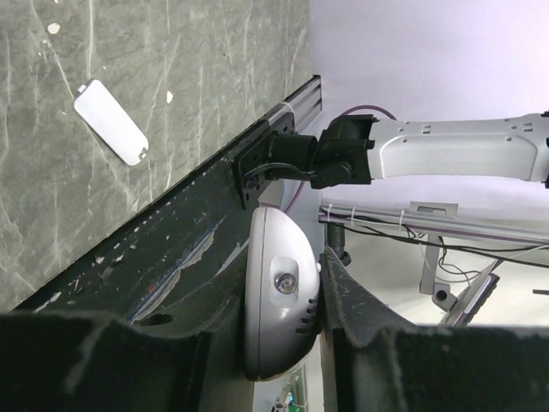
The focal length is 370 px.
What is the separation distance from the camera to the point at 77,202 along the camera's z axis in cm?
24.9

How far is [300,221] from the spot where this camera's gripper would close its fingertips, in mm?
569

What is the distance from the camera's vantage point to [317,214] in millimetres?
836

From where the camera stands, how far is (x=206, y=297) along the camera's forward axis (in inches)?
3.67

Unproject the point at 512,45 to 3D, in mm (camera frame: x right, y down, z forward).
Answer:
(394, -266, 576)

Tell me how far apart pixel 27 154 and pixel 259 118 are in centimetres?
33.5

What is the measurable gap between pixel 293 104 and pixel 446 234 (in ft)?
1.451

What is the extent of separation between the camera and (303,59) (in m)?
0.631

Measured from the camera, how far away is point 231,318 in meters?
0.080

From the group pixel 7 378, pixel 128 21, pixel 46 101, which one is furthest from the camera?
pixel 128 21

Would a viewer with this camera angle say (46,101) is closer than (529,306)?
Yes

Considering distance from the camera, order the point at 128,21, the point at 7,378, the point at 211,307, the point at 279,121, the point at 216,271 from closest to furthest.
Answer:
1. the point at 7,378
2. the point at 211,307
3. the point at 128,21
4. the point at 216,271
5. the point at 279,121

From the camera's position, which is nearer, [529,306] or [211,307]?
[211,307]

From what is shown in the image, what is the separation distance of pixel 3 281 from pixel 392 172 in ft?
1.213

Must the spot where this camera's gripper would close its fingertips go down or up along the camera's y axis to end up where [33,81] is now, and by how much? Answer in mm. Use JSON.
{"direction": "up", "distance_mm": 87}

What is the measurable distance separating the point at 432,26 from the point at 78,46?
0.575 m

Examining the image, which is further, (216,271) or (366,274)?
(366,274)

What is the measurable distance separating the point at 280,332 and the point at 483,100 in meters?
0.693

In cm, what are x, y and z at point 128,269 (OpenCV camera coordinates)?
(-11.2, 5.0, 29.7)

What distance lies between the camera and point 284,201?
23.94 inches

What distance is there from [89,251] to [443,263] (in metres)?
0.766

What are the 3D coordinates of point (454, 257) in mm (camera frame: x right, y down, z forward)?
(409, 116, 804)

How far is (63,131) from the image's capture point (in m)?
0.236

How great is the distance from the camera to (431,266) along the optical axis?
0.824m

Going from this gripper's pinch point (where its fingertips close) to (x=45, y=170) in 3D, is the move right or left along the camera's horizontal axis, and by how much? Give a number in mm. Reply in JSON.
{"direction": "left", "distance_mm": 141}

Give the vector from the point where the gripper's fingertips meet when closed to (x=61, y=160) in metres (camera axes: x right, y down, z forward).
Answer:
(-0.137, -0.046, 0.087)

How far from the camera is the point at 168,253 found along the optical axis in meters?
0.342
